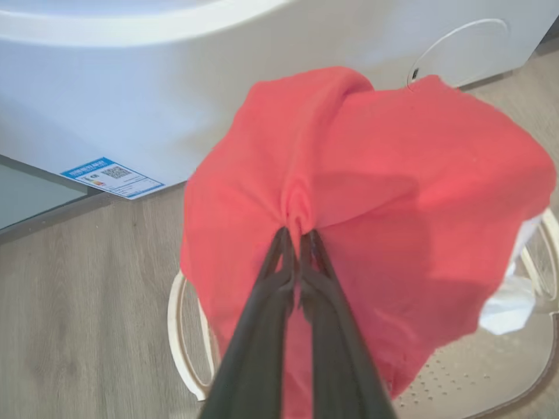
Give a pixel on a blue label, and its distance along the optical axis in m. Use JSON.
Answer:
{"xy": [112, 178], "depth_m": 0.394}

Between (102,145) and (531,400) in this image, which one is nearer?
(531,400)

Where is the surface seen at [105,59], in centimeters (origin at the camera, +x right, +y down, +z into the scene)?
(-13.0, -11.3, 22.0)

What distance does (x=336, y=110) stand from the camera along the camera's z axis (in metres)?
0.119

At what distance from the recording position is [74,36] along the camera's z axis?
203 millimetres

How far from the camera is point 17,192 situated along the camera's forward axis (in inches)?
15.05

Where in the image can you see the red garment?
[366,192]

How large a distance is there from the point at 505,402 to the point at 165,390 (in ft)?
1.331

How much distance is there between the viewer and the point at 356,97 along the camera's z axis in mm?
127

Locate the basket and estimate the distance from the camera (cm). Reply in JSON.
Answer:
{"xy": [558, 261], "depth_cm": 16.6}

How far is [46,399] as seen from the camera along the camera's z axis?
1.566ft

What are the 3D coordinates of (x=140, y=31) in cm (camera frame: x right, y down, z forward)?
(-10.1, -12.9, 21.1)

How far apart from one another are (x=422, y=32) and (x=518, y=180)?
0.223m

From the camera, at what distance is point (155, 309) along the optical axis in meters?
0.447

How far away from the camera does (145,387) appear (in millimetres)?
424

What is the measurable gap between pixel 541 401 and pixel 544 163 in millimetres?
177

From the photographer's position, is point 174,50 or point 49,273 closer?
point 174,50

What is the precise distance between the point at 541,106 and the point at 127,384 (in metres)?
0.694

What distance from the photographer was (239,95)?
0.285m

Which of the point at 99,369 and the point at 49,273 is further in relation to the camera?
the point at 49,273
